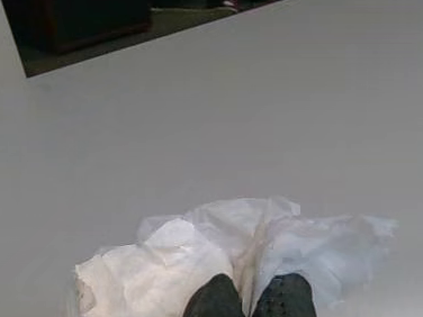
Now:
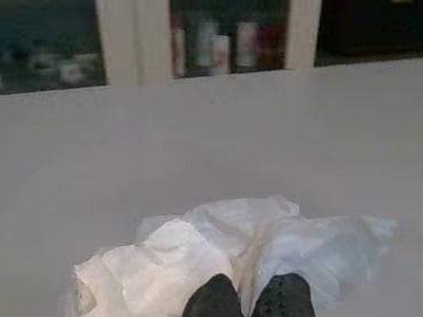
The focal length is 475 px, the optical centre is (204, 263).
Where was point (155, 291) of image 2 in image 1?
moved
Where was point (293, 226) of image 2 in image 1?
moved
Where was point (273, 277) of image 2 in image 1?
moved
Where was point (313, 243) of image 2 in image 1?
moved
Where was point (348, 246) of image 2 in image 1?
moved
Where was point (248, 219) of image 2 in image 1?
moved
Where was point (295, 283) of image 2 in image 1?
on the gripper
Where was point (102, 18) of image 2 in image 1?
out of view
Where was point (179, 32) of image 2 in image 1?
out of view
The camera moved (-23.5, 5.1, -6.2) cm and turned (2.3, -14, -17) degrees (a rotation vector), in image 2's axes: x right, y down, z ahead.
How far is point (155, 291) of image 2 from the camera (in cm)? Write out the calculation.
Match in image 1: it moved, so can't triangulate
Depth: about 11.9 cm
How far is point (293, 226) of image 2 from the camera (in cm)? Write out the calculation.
Match in image 1: it moved, so can't triangulate
Depth: about 11.6 cm
